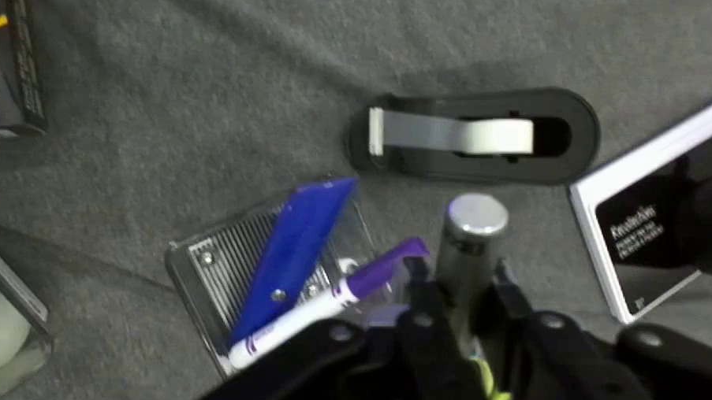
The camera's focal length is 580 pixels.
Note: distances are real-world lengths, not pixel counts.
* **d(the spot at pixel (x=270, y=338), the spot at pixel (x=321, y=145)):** 5.0 inches.
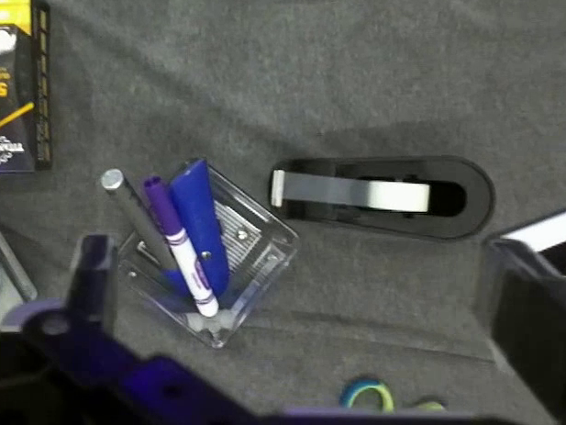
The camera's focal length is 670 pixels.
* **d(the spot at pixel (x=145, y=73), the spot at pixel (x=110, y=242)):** 16.1 inches.
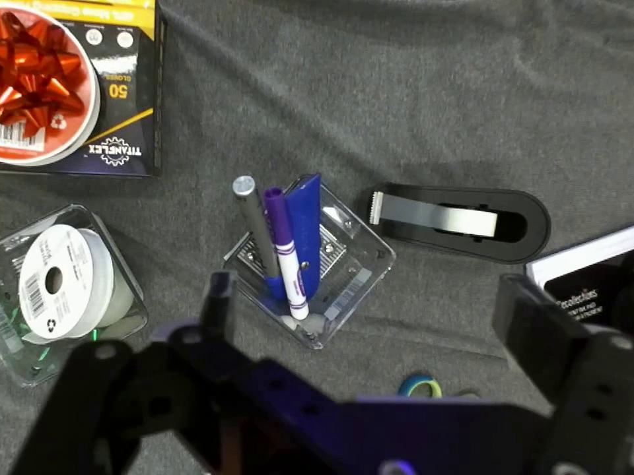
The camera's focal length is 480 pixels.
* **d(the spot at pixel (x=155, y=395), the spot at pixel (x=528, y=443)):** 3.0 inches.
